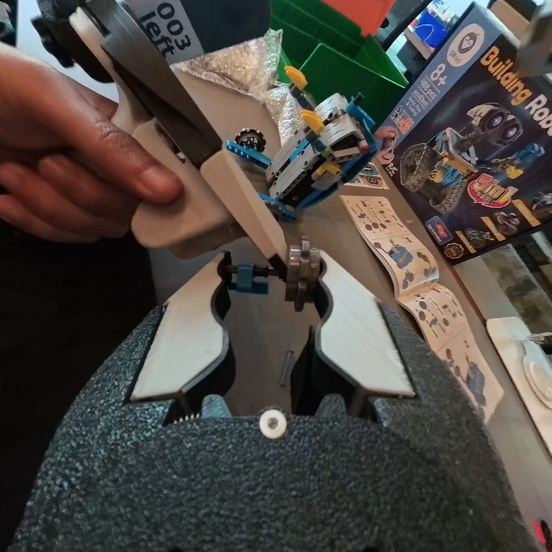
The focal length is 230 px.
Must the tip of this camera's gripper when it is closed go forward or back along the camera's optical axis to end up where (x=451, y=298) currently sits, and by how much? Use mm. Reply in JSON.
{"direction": "forward", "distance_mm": 216}

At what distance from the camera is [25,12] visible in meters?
0.249

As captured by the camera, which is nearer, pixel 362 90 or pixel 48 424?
pixel 48 424

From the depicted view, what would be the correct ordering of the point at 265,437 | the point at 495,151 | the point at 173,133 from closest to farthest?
the point at 265,437, the point at 173,133, the point at 495,151

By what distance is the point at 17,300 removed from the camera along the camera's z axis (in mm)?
133

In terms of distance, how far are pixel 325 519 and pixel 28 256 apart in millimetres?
200

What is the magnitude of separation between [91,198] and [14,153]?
4.0 centimetres

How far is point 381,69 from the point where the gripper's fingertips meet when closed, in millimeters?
642

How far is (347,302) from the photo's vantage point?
0.300 feet

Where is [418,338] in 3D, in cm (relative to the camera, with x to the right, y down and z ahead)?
(4.7, 2.1, 7.7)

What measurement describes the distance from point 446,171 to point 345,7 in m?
0.419

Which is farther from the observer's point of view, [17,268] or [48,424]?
[17,268]

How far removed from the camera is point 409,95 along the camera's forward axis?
0.423m

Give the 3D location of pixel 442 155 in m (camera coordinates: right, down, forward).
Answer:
(0.294, -0.213, 0.409)

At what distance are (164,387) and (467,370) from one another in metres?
0.411

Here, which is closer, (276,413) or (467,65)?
(276,413)

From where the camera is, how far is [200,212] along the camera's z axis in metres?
0.108

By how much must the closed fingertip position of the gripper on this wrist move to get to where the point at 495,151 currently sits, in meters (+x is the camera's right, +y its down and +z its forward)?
(0.335, -0.175, 0.201)

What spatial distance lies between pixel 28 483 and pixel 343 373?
156 mm

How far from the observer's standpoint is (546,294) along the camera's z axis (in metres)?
2.647

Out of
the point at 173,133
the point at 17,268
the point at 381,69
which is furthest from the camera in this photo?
the point at 381,69

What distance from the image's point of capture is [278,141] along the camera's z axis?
0.361 meters

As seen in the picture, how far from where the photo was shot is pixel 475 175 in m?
0.381

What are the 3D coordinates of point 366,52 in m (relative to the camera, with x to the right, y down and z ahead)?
(0.216, -0.530, 0.549)

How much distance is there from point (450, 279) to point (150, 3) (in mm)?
514

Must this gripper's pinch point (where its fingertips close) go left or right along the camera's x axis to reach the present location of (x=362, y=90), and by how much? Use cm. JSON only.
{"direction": "right", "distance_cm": 16.2}

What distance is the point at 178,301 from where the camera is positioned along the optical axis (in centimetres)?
9.3
